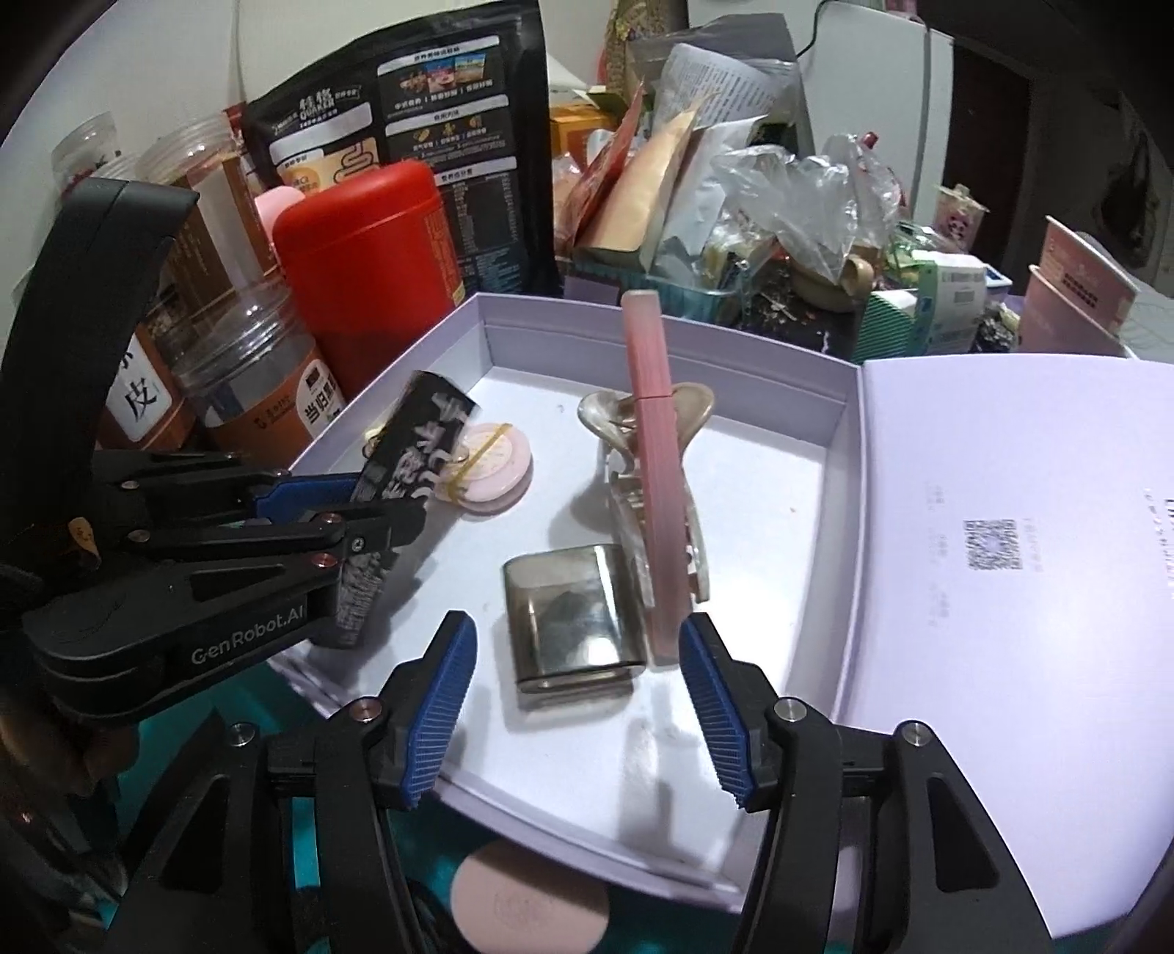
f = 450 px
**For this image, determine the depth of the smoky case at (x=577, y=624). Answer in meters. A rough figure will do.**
0.14 m

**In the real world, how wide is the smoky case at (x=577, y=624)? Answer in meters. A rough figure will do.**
0.04 m

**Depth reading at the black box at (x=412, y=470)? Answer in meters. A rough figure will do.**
0.17 m

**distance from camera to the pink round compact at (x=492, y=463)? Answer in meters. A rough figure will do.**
0.22 m

